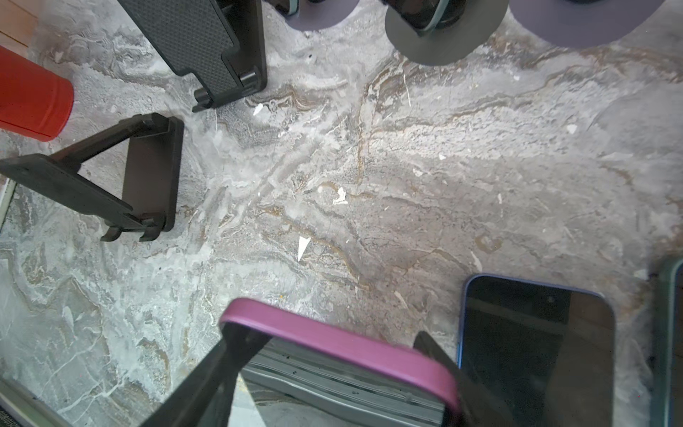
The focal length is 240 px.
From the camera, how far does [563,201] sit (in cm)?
14.8

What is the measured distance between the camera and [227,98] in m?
0.231

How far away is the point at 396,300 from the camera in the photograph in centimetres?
16.9

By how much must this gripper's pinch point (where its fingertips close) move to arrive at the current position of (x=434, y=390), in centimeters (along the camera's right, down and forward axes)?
(2.8, -0.9, -3.6)

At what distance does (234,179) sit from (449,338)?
21.1 cm

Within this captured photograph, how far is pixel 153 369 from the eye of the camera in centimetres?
22.5

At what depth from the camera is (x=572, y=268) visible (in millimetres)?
143

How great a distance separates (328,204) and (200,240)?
0.428 feet

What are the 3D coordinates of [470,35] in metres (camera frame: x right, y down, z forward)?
(0.109, -0.122, 0.178)

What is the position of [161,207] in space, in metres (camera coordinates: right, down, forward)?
(-0.163, -0.001, 0.240)

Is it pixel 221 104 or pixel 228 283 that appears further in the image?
pixel 221 104

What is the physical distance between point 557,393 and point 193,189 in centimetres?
30.6

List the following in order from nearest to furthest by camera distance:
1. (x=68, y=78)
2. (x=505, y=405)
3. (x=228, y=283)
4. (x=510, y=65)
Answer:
(x=505, y=405) → (x=510, y=65) → (x=228, y=283) → (x=68, y=78)

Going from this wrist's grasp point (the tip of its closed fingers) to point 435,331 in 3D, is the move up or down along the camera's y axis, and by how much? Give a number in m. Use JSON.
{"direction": "down", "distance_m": 0.026}

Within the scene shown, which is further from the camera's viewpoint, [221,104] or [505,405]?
[221,104]

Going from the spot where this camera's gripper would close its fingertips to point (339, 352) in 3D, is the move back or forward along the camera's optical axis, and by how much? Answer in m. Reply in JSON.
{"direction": "back", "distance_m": 0.032}

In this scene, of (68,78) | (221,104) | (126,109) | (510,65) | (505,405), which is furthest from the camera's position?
(68,78)

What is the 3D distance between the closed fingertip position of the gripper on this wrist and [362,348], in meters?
0.037

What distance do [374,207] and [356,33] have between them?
0.146 m

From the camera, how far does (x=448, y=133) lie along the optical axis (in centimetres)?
17.4

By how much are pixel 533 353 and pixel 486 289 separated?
0.039 m

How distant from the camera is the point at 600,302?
0.429 feet

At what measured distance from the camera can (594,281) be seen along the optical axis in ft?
0.456

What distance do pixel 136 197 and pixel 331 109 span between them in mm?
220

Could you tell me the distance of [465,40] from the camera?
179 millimetres

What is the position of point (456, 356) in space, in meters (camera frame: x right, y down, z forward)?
(0.085, 0.089, 0.154)

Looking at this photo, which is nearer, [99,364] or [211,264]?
[211,264]
